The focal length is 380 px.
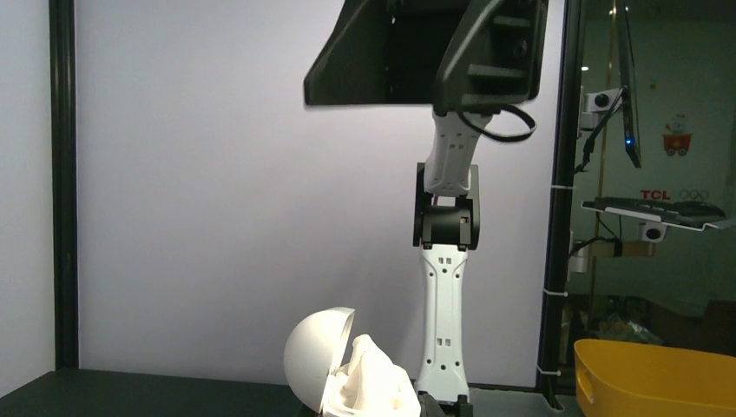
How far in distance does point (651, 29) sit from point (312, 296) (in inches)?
108.94

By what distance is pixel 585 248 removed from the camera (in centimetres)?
72.1

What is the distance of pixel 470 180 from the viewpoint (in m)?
0.538

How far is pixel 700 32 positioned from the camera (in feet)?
7.567

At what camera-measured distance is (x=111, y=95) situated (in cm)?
77.8

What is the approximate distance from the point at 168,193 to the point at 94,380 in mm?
392

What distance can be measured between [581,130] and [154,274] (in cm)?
92.0

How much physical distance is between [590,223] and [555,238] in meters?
0.073

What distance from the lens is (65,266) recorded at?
0.781 metres

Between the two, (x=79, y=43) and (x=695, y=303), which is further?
(x=695, y=303)

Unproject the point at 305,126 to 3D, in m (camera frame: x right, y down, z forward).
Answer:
(-0.132, -0.172, 0.763)

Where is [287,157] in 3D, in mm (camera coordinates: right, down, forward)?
(-170, -109, 768)

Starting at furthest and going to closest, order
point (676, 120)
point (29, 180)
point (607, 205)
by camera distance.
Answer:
point (676, 120)
point (29, 180)
point (607, 205)

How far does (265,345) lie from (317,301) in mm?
146

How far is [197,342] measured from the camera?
79.9 centimetres

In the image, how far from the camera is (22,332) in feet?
2.370

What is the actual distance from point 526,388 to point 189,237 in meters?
0.762

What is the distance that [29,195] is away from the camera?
2.357ft

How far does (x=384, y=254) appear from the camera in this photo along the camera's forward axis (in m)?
0.769

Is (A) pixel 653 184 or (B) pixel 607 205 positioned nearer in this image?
(B) pixel 607 205

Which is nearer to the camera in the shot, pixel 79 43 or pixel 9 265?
pixel 9 265

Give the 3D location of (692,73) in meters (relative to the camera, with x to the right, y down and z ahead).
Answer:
(1.989, -0.854, 2.313)

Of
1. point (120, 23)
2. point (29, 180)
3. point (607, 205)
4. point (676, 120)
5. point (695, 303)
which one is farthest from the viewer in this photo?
point (695, 303)
